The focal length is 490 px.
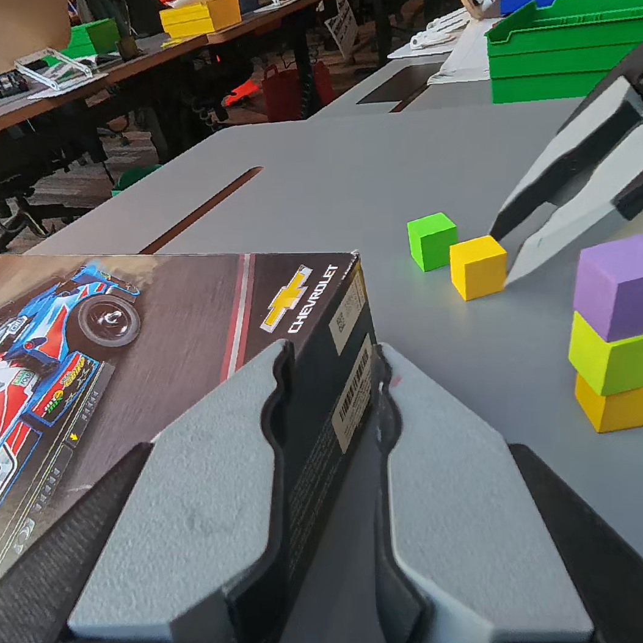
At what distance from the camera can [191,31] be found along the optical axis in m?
2.330

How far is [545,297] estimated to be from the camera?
28.5 centimetres

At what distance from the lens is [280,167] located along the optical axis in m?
0.583

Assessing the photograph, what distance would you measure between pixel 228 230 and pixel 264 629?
424 mm

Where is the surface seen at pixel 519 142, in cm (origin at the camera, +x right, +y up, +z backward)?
(18.5, 15.9, -48.2)

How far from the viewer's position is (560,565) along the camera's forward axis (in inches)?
2.59

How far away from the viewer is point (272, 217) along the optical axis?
0.471 metres

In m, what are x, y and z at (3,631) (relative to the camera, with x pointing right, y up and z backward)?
(-0.041, -0.040, -0.059)

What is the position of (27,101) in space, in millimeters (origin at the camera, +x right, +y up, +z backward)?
(-887, 642, -1639)

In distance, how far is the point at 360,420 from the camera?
0.226 meters

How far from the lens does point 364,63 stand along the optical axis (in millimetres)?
4681

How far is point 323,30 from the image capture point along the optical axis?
5.373m

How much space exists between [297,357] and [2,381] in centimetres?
13.1

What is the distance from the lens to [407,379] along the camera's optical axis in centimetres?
11.2
